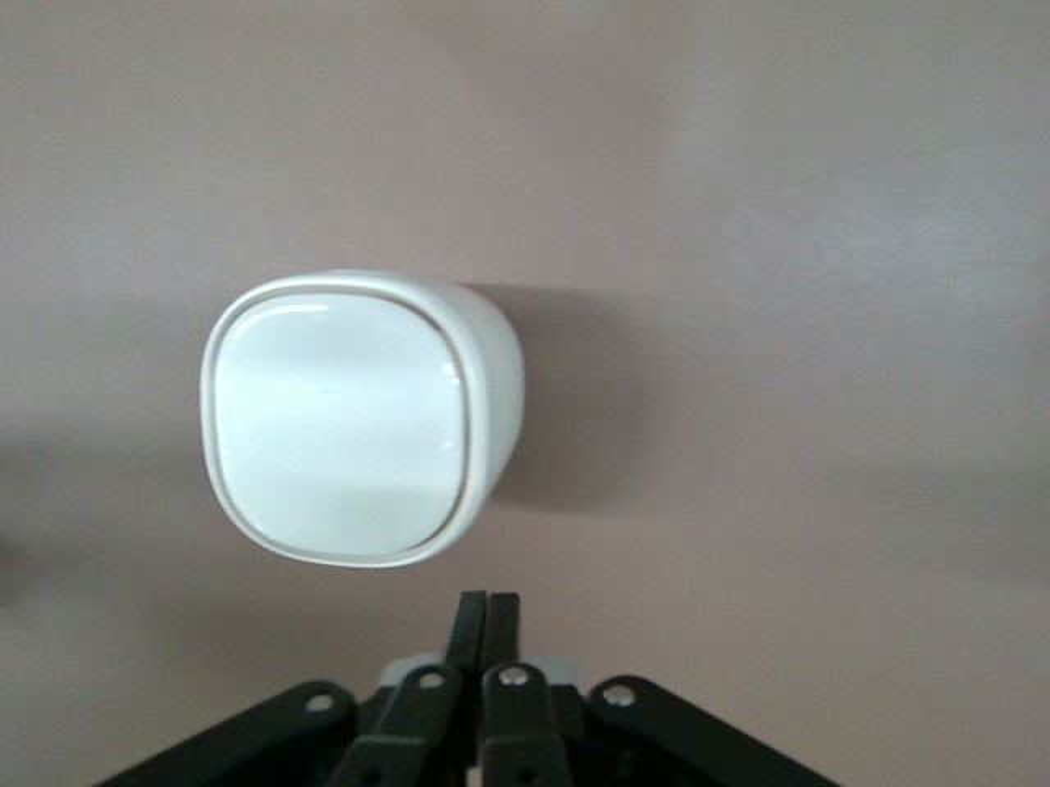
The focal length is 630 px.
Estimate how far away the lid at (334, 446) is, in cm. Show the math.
Real span ≈ 12.0 cm
Edge pixels: (334, 292), (334, 563)
Span in pixels = 563 - 292 = 271 px
Depth = focal length × real span / span in pixels = 630 × 12.0 / 271 = 27.9 cm
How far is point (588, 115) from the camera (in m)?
0.36
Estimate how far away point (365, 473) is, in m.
0.27
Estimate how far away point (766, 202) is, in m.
0.35
